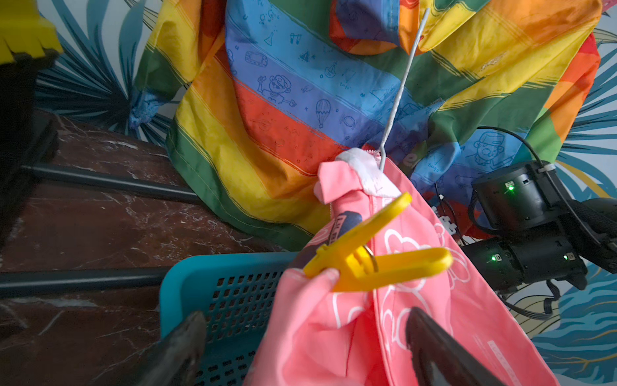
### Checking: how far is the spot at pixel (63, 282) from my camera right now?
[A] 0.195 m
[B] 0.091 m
[A] 0.195 m

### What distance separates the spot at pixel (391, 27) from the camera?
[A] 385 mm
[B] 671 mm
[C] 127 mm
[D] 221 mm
[D] 221 mm

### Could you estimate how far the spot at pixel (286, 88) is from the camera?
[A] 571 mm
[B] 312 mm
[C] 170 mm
[B] 312 mm

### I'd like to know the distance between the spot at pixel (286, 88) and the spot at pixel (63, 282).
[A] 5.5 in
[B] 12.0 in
[B] 12.0 in

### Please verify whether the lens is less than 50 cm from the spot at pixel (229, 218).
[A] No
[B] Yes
[B] Yes

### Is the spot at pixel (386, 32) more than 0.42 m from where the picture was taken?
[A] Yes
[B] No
[B] No

